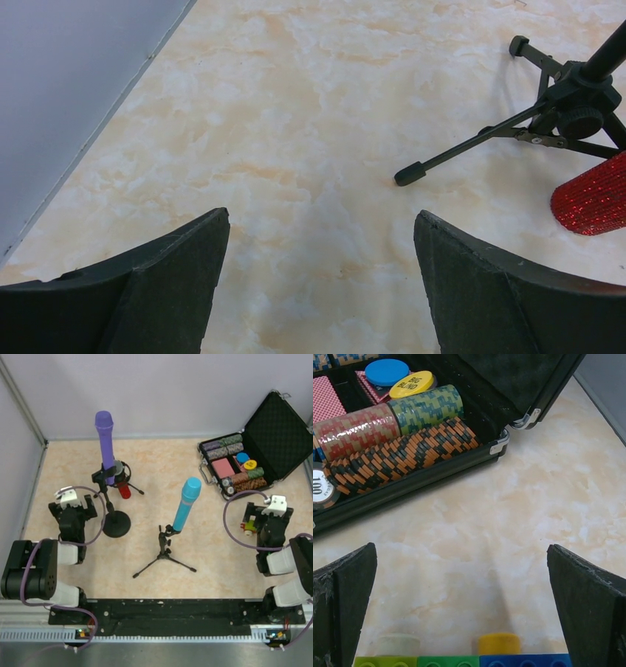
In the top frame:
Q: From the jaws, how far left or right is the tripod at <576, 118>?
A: About 0.156 metres right, I think.
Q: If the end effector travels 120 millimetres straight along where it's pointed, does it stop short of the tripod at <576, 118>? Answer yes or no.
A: No.
